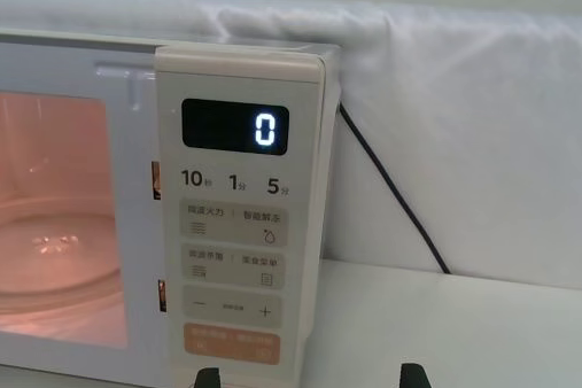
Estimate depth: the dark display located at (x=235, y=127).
~224 mm
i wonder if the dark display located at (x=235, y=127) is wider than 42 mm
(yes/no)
No
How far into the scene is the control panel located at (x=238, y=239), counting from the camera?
~249 mm
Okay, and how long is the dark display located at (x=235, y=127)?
~54 mm
